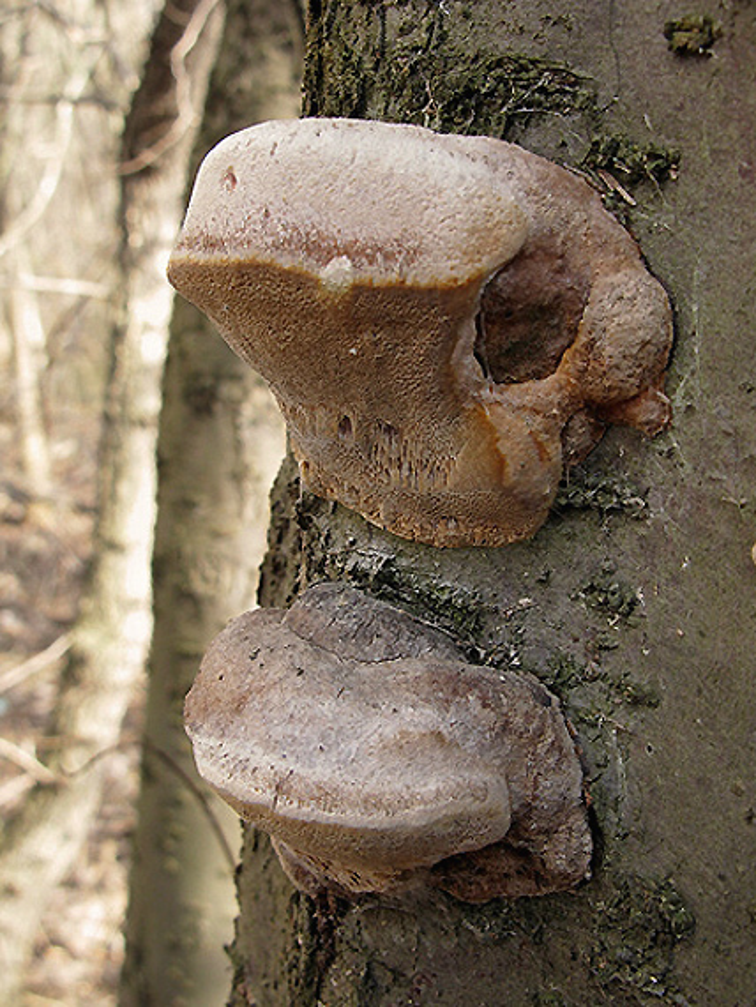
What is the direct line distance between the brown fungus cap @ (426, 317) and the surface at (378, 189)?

around 0.031 m

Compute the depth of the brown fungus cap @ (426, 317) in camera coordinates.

around 0.328 m

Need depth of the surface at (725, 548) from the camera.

around 0.335 m

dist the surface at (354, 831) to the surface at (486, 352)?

around 0.115 m

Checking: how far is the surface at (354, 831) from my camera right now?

around 0.329 m

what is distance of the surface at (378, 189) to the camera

around 0.325 m

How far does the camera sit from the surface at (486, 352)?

around 0.337 m

